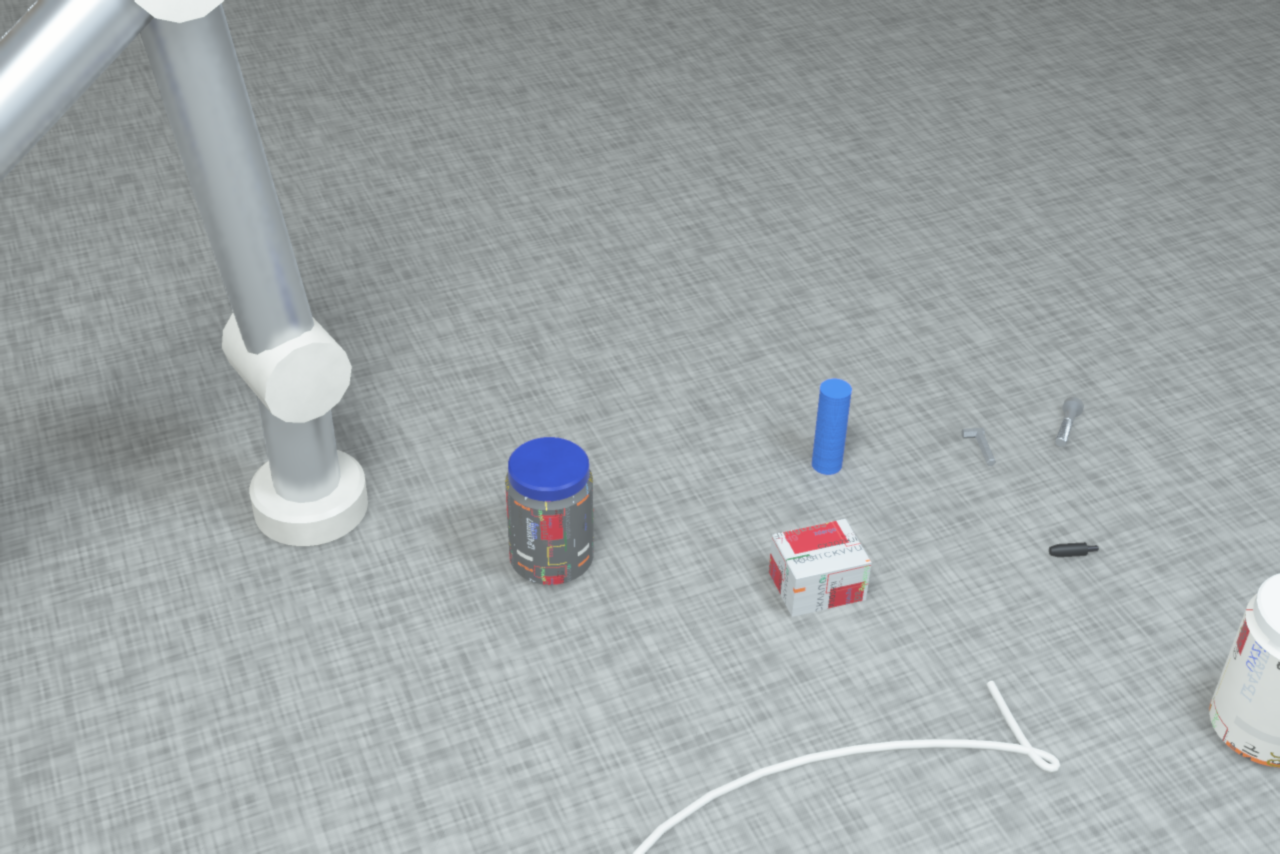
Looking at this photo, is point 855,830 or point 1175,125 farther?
point 1175,125

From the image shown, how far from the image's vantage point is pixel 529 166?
183.2cm

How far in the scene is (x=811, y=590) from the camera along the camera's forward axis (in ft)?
4.186

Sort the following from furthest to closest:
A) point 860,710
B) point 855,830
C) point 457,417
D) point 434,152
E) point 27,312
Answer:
point 434,152 → point 27,312 → point 457,417 → point 860,710 → point 855,830

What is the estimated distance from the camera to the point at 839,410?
1377 millimetres

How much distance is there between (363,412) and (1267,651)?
0.817m

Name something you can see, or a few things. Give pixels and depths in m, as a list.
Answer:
- jar [550,510]: 1.253 m
- hex key [981,442]: 1.452 m

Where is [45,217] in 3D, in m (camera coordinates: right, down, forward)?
(-0.658, -0.232, 1.735)

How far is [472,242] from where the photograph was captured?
5.604 feet

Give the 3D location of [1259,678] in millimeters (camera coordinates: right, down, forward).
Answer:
(448, 182, 1134)

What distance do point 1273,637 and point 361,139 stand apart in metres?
1.198

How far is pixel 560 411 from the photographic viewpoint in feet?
4.887

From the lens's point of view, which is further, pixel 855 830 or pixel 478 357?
pixel 478 357

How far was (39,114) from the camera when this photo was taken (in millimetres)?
997

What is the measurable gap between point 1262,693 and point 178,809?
79.1cm

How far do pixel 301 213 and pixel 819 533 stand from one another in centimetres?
76.4

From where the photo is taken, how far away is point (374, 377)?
60.06 inches

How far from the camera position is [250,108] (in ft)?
3.654
